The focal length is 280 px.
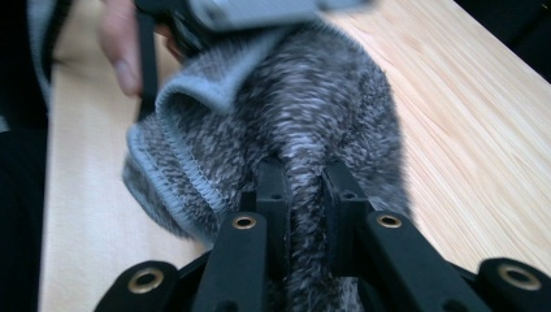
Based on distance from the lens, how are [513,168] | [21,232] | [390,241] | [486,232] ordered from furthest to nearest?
[513,168], [486,232], [21,232], [390,241]

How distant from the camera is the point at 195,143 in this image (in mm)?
97

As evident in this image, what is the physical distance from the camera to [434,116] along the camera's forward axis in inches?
12.20

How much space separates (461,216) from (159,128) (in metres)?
0.255

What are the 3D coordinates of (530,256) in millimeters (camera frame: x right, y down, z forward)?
(211, 83, 232)

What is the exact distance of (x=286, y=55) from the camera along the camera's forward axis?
0.103 m

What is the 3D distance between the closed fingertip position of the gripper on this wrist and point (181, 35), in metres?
0.079

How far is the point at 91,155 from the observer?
0.205 m

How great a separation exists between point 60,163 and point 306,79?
0.191 m

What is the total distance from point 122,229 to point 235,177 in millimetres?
129

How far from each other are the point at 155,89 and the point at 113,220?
109 millimetres

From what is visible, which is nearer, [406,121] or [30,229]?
[30,229]

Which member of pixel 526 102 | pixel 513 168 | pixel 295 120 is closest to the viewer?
pixel 295 120

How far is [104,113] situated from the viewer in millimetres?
226

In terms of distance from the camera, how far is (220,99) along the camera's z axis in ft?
0.262

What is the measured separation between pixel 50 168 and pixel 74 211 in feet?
0.128

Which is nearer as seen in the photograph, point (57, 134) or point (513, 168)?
point (57, 134)

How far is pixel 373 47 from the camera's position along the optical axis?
1.190 feet

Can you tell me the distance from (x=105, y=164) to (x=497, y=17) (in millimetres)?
1699

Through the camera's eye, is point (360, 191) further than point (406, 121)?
No

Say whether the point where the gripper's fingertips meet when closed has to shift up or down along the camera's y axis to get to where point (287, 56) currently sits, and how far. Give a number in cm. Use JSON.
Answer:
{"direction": "up", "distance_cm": 4.2}

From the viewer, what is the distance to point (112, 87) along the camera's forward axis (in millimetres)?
243

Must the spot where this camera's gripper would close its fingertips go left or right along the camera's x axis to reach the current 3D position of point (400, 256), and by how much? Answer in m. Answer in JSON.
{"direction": "right", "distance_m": 0.017}

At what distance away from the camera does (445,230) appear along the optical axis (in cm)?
22.9

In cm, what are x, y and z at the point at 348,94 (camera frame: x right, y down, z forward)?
(2.8, -2.3, 10.8)

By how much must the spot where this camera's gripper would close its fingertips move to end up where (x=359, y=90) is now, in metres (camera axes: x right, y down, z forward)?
(0.025, -0.033, 0.003)

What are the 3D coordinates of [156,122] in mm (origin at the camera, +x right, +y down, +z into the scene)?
(-41, -11, 97)
